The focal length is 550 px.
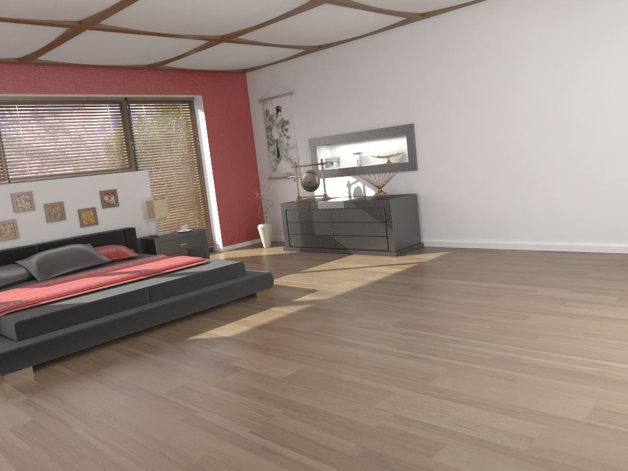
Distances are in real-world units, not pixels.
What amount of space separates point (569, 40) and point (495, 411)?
3793mm

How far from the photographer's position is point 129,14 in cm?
421

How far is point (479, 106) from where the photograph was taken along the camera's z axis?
5.43 metres

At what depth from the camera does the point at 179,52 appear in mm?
5677

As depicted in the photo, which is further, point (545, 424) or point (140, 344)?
point (140, 344)

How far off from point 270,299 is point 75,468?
2.45 m

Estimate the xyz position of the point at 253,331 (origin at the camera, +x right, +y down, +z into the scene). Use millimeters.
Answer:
(-410, 651, 3712)

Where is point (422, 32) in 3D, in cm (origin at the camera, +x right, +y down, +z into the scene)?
(114, -213, 572)

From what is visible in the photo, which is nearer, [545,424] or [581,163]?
[545,424]

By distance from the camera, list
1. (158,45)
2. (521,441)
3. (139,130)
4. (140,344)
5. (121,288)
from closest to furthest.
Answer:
(521,441), (140,344), (121,288), (158,45), (139,130)

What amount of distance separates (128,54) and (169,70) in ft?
4.98

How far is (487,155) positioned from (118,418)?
4262mm

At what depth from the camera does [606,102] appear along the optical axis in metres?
4.65

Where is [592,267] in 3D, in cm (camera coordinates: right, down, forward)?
(225, 26, 441)

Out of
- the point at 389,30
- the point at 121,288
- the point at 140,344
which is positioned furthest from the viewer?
the point at 389,30

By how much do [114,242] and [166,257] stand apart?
3.83 ft

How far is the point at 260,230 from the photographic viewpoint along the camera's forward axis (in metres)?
7.32

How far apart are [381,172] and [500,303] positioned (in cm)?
297

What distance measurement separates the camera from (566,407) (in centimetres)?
221

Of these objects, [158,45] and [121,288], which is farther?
[158,45]

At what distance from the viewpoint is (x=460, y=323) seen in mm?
3400

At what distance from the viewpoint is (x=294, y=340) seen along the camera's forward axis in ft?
11.2

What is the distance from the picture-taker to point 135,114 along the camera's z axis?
6730 mm
